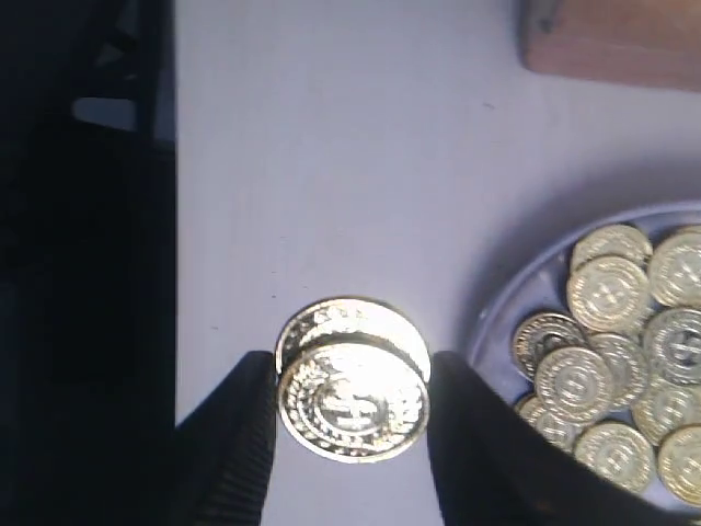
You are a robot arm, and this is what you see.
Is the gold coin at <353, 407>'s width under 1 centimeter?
No
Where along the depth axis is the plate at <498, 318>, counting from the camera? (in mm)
249 millimeters
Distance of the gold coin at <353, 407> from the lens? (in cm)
11.4 centimeters
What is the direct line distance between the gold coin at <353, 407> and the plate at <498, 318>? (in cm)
15.1 centimeters
